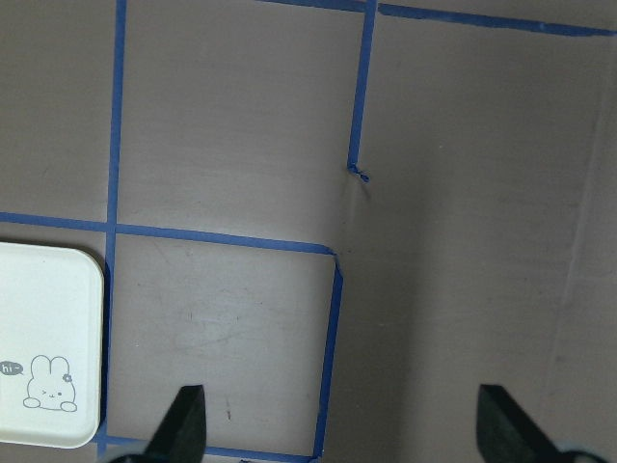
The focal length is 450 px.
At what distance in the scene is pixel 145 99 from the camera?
445 mm

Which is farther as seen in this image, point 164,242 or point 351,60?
point 164,242

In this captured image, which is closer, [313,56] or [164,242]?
[313,56]

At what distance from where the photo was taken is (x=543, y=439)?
0.113 m

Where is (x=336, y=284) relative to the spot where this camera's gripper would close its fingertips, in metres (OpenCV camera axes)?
(0.015, -0.004, 0.310)

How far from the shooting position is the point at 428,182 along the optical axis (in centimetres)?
45.4

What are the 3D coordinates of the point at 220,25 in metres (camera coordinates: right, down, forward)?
(-0.088, -0.202, 0.434)

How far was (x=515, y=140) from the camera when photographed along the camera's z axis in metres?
0.447

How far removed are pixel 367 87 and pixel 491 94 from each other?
12.2 cm

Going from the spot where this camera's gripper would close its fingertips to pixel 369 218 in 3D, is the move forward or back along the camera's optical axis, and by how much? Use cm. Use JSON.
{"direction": "forward", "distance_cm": 29.9}

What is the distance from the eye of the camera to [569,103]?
1.449 feet

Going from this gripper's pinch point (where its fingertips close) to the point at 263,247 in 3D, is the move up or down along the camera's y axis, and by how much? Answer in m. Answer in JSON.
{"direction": "up", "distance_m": 0.043}

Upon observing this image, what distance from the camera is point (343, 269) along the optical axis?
1.535 feet

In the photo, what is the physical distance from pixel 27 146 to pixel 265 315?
0.978 ft

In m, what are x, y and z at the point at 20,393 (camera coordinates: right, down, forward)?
(-0.319, 0.176, 0.489)

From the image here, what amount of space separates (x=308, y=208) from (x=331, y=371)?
17.9 centimetres

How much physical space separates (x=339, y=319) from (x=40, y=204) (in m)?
0.333

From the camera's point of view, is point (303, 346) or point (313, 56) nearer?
point (313, 56)

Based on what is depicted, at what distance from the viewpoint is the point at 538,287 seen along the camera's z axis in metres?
0.469

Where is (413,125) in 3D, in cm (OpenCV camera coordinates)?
(10.2, -10.7, 44.6)

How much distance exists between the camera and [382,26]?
0.433m

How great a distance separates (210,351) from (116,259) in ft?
0.456

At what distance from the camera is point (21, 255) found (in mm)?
466

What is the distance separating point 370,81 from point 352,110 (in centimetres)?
3.3

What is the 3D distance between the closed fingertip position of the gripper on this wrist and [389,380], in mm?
348
